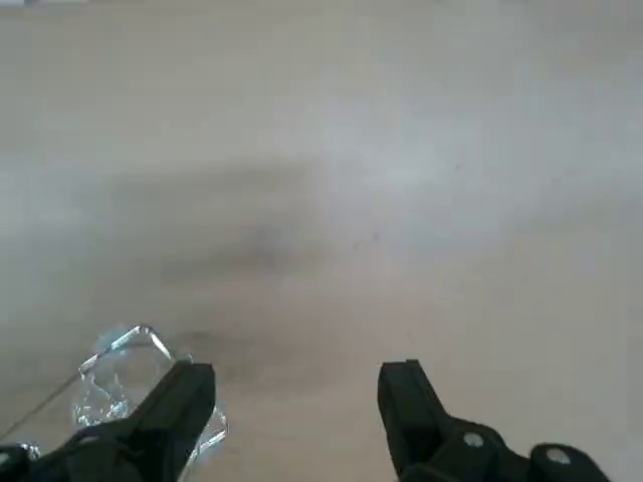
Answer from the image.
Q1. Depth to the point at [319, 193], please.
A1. That's 51.1 cm.

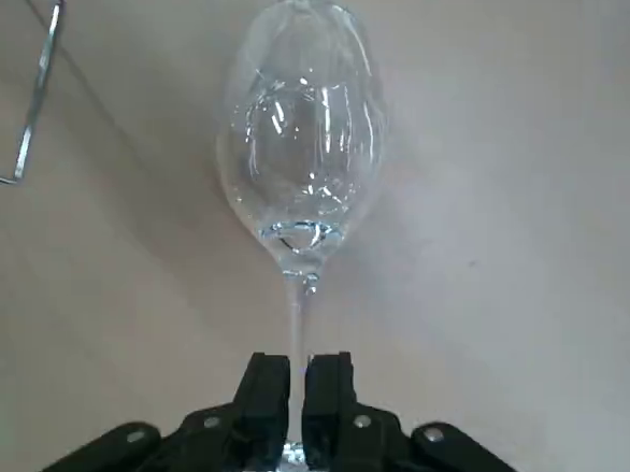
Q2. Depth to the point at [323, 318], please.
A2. That's 44.4 cm.

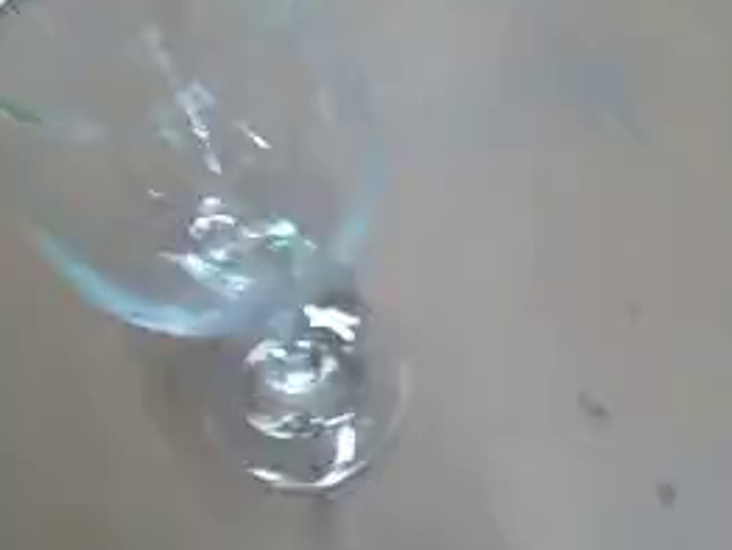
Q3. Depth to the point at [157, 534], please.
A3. That's 34.4 cm.

